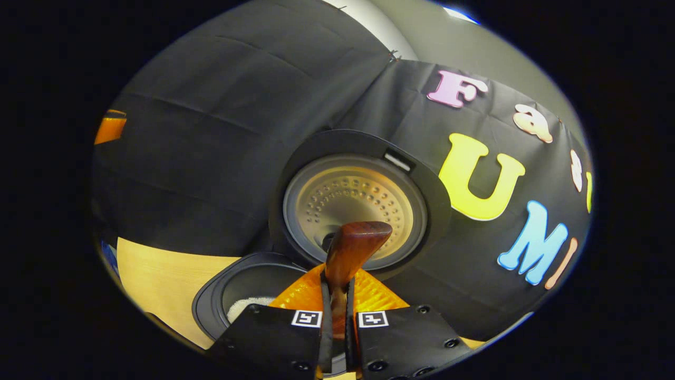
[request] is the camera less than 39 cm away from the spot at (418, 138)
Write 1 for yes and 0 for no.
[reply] 0
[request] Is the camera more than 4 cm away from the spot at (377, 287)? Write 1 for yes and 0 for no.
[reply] 1
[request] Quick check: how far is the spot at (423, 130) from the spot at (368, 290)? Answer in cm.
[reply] 77.1 cm
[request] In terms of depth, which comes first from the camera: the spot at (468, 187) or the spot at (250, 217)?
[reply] the spot at (468, 187)
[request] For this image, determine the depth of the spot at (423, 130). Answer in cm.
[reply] 64.9 cm
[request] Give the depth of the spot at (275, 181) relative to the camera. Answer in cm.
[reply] 79.3 cm
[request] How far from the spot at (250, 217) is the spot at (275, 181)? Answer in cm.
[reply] 25.5 cm
